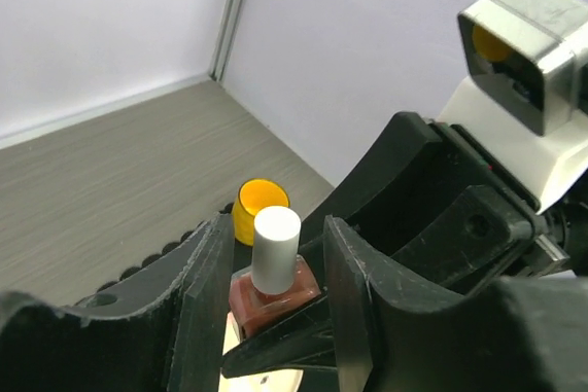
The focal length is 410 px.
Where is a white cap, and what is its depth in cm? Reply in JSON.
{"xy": [278, 224], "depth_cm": 13.2}
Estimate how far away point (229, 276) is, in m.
0.13
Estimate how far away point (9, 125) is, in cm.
69.9
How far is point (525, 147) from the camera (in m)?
0.15
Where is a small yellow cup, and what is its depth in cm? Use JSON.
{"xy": [260, 193], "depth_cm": 68.6}
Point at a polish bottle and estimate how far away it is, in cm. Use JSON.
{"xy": [278, 282], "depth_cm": 14.4}
